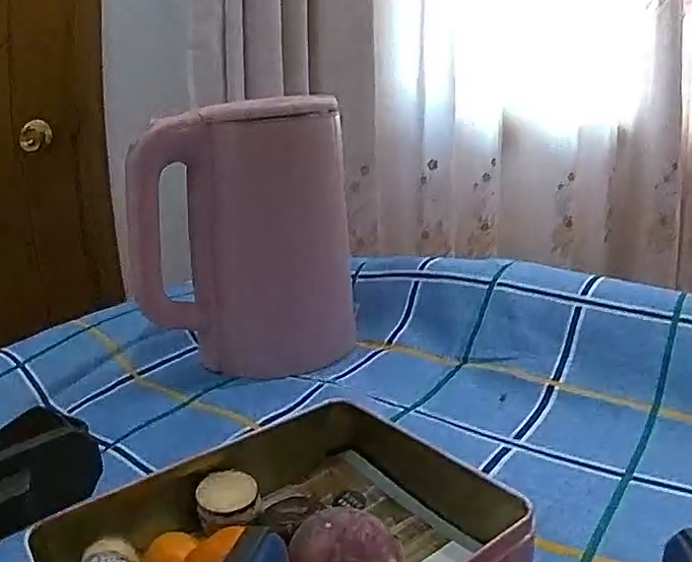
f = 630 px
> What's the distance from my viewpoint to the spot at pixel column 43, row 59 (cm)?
Approx. 99.4 cm.
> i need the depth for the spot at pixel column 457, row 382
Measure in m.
Approx. 0.460 m.
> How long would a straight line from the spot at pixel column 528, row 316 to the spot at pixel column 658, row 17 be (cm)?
Approx. 112.8 cm.
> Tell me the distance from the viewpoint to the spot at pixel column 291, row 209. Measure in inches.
Approx. 18.7 in.
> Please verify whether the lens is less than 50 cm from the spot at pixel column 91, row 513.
Yep.
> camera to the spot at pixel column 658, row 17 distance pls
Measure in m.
Approx. 1.221 m.
